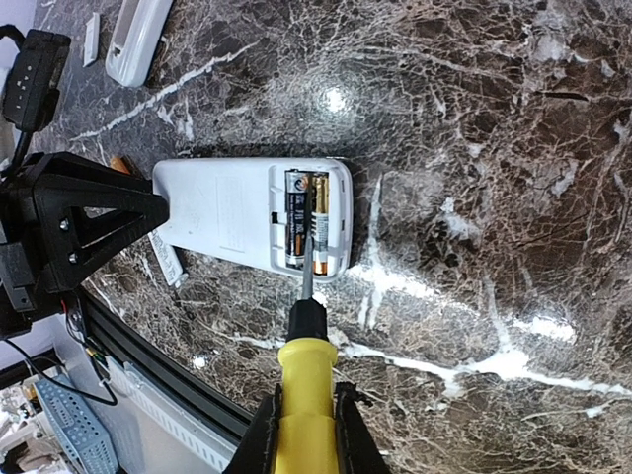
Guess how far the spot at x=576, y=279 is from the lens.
4.1 inches
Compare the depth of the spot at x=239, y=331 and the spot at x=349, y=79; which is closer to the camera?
the spot at x=349, y=79
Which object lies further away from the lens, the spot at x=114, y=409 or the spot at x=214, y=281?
the spot at x=114, y=409
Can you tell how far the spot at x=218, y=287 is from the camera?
8.3 inches
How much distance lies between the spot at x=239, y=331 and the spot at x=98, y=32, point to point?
11.7 inches
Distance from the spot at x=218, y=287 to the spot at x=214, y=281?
0.2 inches
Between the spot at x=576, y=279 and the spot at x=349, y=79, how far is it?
5.0 inches
